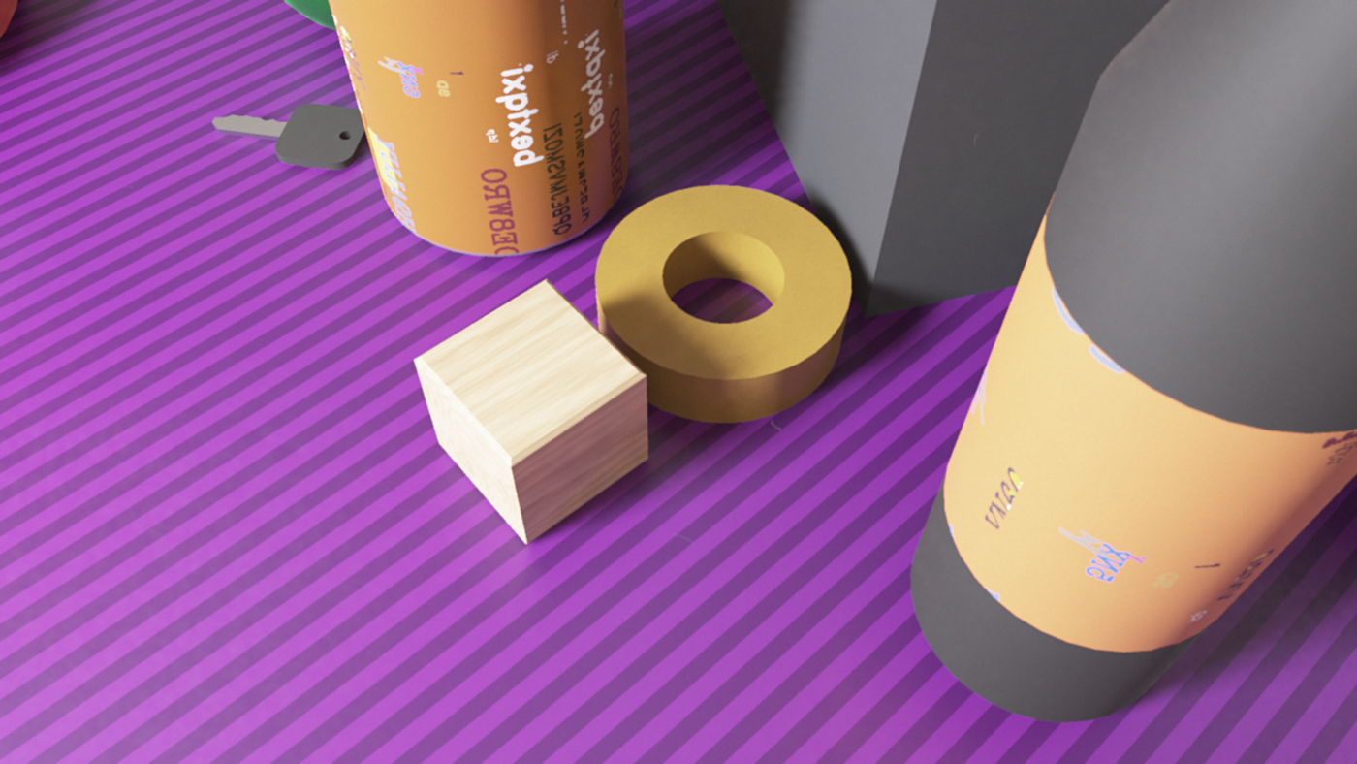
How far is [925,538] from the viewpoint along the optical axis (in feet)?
0.823

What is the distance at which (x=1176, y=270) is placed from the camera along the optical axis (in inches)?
5.56

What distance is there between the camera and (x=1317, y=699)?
249 millimetres

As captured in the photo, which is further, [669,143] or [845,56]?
[669,143]

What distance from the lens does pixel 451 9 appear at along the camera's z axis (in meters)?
0.251

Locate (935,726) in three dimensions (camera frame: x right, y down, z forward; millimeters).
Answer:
(56, 75, 245)

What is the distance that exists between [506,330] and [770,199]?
9.1 cm

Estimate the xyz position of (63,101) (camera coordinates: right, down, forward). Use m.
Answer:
(-0.197, -0.090, 0.360)

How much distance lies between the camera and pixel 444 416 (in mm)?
263

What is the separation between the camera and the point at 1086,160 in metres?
0.154

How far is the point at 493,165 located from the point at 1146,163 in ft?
0.605

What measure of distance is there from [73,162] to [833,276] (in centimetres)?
23.4

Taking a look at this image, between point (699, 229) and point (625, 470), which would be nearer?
point (625, 470)

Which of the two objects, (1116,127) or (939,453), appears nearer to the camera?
(1116,127)

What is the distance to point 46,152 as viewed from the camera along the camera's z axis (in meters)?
0.346

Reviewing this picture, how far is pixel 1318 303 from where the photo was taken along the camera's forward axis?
0.437 feet

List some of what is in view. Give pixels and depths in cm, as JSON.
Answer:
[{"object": "key", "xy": [306, 135], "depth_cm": 34.8}]

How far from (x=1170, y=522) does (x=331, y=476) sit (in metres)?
0.194
